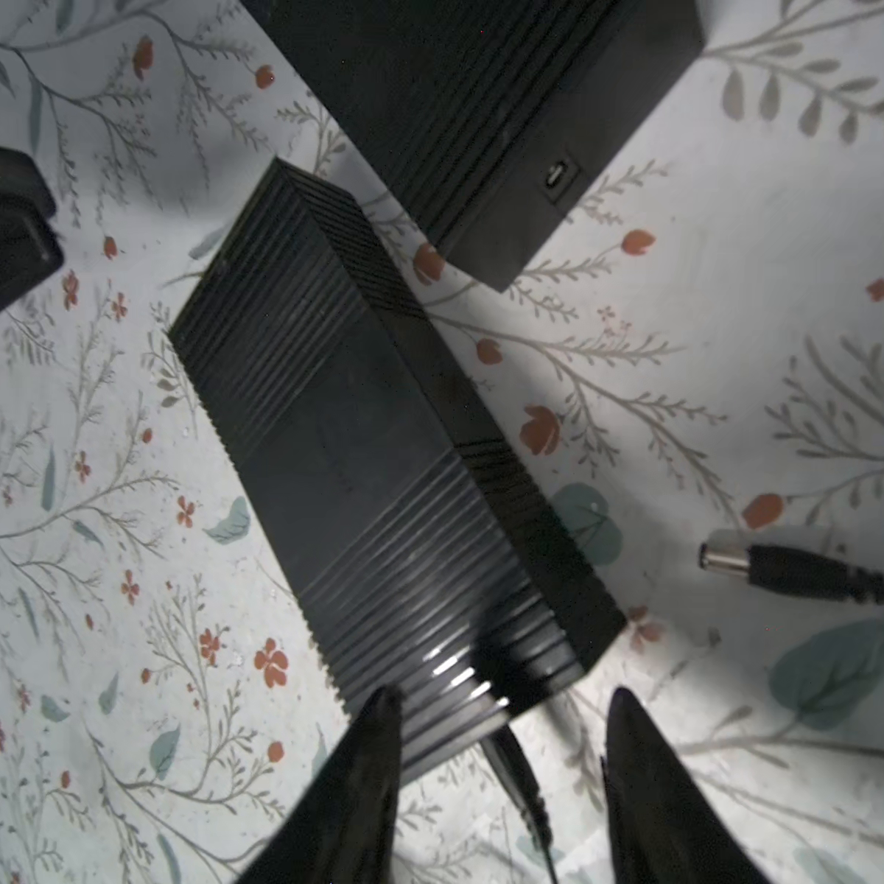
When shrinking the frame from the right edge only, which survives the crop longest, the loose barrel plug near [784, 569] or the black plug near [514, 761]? the black plug
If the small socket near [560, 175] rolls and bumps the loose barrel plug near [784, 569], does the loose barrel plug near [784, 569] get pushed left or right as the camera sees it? right
